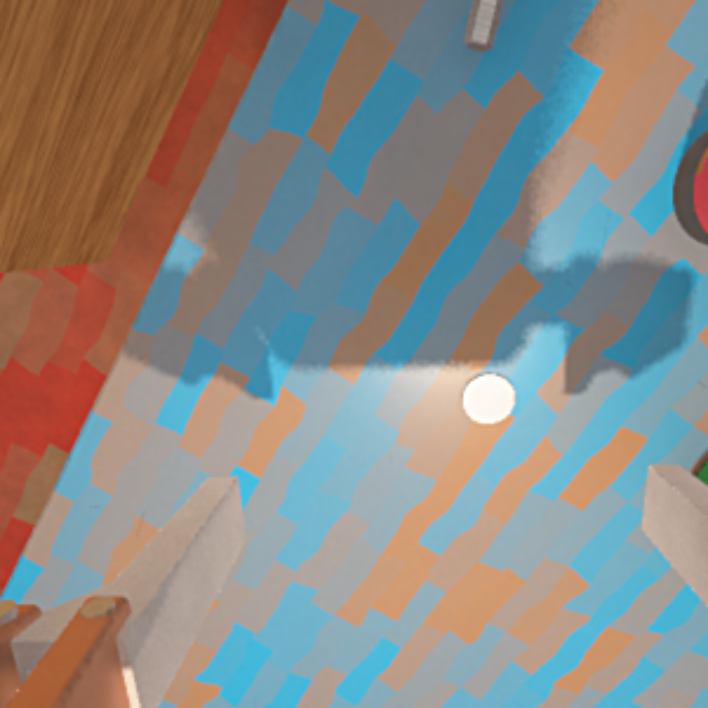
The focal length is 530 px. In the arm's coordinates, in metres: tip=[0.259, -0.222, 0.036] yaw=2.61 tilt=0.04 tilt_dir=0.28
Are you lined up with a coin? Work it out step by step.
Coin: at (488, 398)
Going straight down, the gripper lands at: (433, 402)
Error right in the image ~ 0.022 m
Error up in the image ~ 0.002 m
Image right, in the arm's axes = (cos(yaw), sin(yaw)) = (cos(2.61), sin(2.61)) = (-0.862, 0.507)
Image up, in the arm's axes = (-sin(yaw), cos(yaw)) = (-0.507, -0.862)
Move = error right * image right + error up * image up = 0.022 * (-0.862, 0.507) + 0.002 * (-0.507, -0.862) = (-0.020, 0.009) m
New position = tip + move = (0.259, -0.222) + (-0.020, 0.009) = (0.239, -0.213) m
Distance to move = sqrt((-0.020)**2 + 0.009**2) = 0.022 m
Lined up (within 0.02 m)? 0.022 >= 0.02, so no
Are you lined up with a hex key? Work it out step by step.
Hex key: at (488, 1)
Going straight down, the gripper lands at: (433, 402)
Error right in the image ~ 0.018 m
Error up in the image ~ 0.133 m
Image right, in the arm's axes = (cos(yaw), sin(yaw)) = (cos(2.61), sin(2.61)) = (-0.862, 0.507)
Image up, in the arm's axes = (-sin(yaw), cos(yaw)) = (-0.507, -0.862)
Move = error right * image right + error up * image up = 0.018 * (-0.862, 0.507) + 0.133 * (-0.507, -0.862) = (-0.083, -0.106) m
New position = tip + move = (0.259, -0.222) + (-0.083, -0.106) = (0.176, -0.328) m
Distance to move = sqrt((-0.083)**2 + (-0.106)**2) = 0.135 m
Lined up (within 0.02 m)? 0.135 >= 0.02, so no
